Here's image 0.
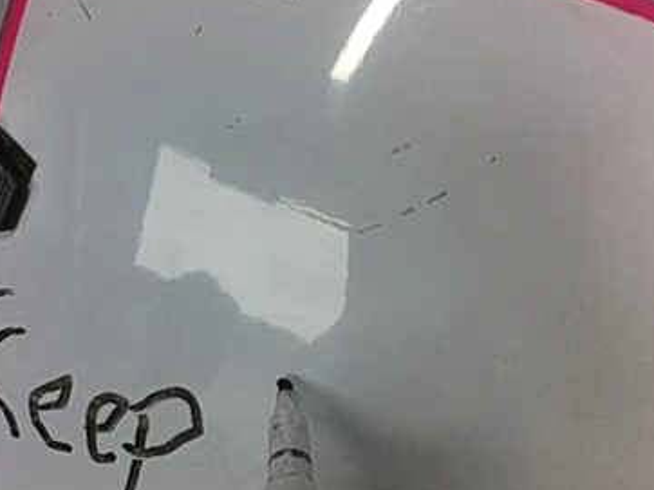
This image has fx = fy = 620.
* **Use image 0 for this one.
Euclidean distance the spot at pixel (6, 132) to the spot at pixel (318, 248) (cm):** 9
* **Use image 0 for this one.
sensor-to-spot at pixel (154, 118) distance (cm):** 15
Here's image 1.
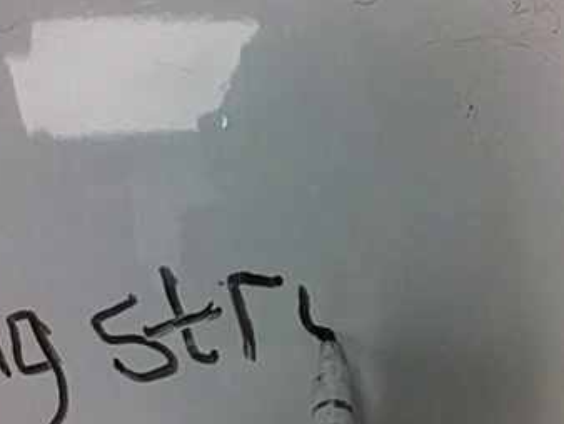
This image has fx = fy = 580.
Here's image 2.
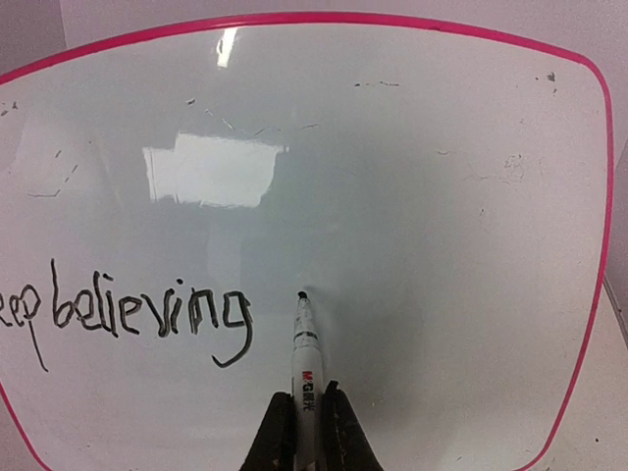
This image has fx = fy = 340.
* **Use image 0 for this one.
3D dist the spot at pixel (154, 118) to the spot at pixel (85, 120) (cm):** 2
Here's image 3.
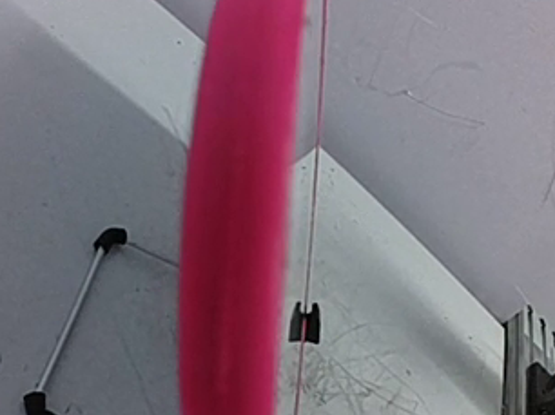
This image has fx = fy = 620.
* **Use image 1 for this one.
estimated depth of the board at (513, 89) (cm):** 13
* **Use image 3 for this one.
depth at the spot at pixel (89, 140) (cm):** 46
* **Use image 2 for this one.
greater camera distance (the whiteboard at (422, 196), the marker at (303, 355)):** whiteboard
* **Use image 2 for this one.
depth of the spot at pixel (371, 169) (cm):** 15
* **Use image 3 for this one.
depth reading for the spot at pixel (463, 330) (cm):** 65
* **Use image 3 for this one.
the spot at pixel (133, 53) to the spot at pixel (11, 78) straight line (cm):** 17
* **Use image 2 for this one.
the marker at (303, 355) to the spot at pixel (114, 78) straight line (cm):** 15
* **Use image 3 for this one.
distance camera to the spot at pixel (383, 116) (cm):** 72
